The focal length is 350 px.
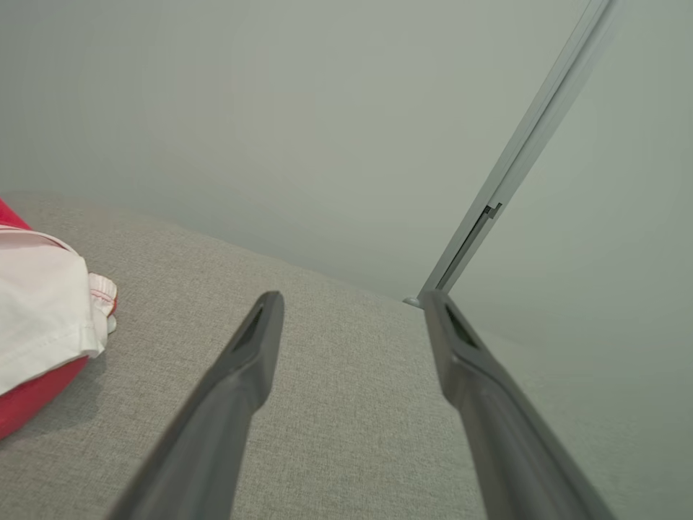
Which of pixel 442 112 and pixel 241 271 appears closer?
pixel 241 271

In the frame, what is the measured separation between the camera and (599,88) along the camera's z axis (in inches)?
24.04

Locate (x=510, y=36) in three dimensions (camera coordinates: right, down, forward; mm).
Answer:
(270, -368, 575)

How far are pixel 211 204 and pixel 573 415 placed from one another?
2.207 ft

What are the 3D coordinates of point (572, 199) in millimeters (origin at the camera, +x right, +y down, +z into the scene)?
(459, -123, 701)

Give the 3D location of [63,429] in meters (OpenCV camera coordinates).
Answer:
(-0.154, 0.092, 0.190)

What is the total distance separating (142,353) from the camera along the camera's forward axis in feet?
0.820

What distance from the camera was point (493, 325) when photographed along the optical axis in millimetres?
839

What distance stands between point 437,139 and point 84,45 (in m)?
0.604

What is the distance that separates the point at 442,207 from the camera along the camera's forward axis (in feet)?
2.317

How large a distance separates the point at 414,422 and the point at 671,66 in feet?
2.516

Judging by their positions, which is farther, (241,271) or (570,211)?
(570,211)

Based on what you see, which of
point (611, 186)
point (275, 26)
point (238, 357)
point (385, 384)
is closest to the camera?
point (238, 357)

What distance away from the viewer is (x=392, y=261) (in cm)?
75.8

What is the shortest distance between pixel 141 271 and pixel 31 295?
0.504ft

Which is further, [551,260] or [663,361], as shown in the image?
[663,361]

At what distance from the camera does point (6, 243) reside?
20.0 centimetres

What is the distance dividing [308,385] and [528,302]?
70.2 centimetres

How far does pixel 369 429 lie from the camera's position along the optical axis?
0.261m

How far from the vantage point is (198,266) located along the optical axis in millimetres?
376

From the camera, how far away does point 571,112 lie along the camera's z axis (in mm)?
630

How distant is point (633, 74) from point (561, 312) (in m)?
0.505

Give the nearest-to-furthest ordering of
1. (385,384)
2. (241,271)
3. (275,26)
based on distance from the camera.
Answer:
1. (385,384)
2. (241,271)
3. (275,26)
